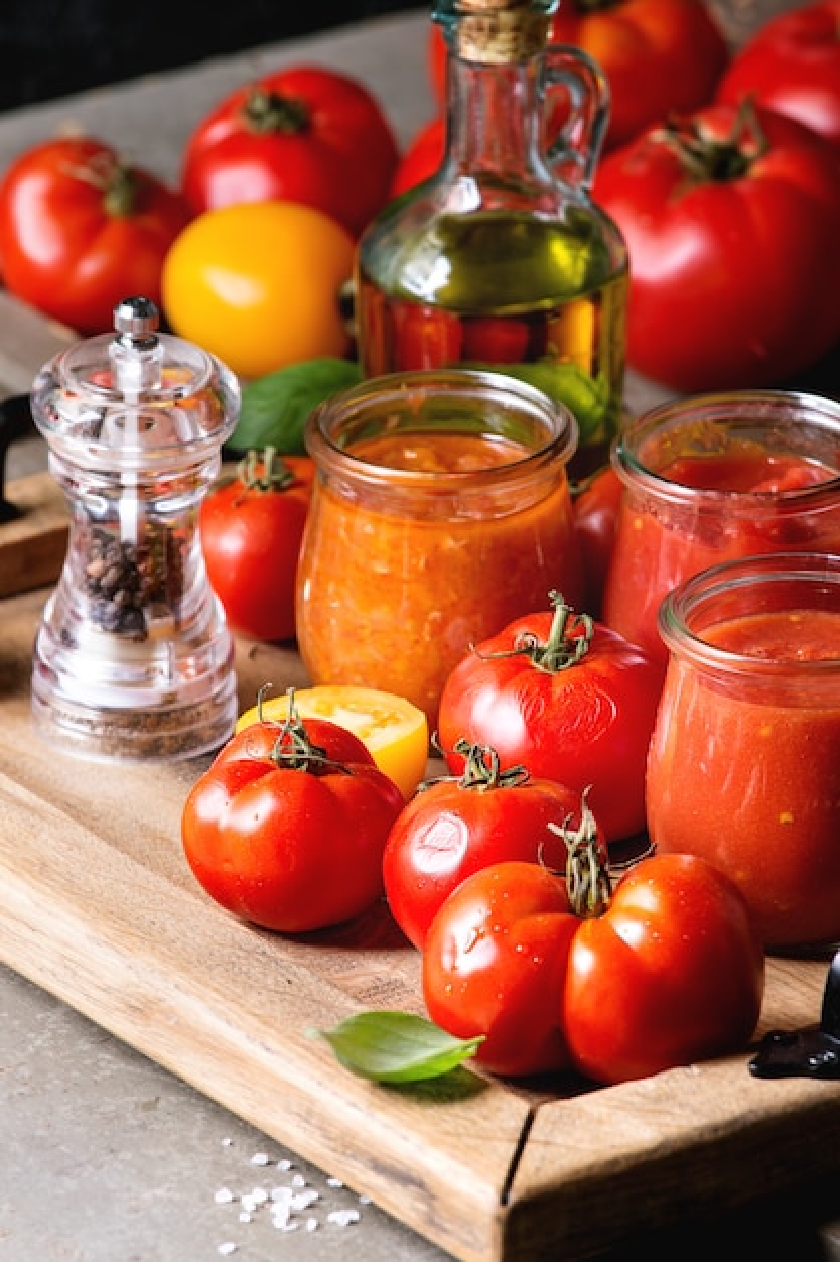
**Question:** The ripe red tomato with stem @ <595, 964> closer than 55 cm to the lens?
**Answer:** No.

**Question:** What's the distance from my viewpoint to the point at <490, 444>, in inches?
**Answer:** It's 39.1 in away.

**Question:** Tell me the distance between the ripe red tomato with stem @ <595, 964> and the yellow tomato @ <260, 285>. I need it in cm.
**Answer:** It's about 43.5 cm.

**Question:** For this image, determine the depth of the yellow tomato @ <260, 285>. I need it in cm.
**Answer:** Roughly 120.2 cm.

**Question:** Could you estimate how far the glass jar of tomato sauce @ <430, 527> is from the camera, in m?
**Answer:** Estimated at 0.955 m.

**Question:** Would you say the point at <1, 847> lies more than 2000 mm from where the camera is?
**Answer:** No.

